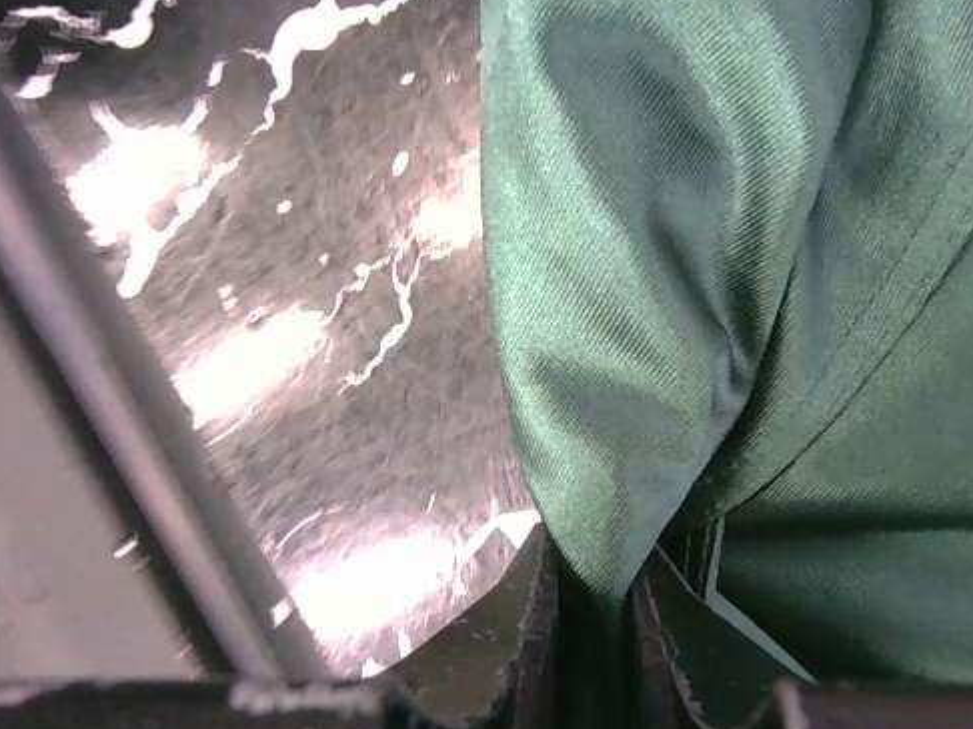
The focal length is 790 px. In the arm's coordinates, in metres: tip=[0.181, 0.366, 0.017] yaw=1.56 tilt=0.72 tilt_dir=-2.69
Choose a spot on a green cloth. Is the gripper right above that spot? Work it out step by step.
Green cloth: pixel (861, 239)
Going straight down, the gripper lands at: (612, 529)
Error right in the image ≈ 0.043 m
Error up in the image ≈ 0.055 m
Image right, in the arm's axes = (cos(yaw), sin(yaw)) = (cos(1.56), sin(1.56)) = (0.011, 1.000)
Image up, in the arm's axes = (-sin(yaw), cos(yaw)) = (-1.000, 0.011)
Move = error right × image right + error up × image up = 0.043 × (0.011, 1.000) + 0.055 × (-1.000, 0.011) = (-0.055, 0.044) m
Goal = tip + move = (0.181, 0.366) + (-0.055, 0.044) = (0.126, 0.410) m
Distance to move = √((-0.055)² + 0.044²) = 0.070 m
Lined up (within 0.02 m)? 0.070 ≥ 0.02, so no
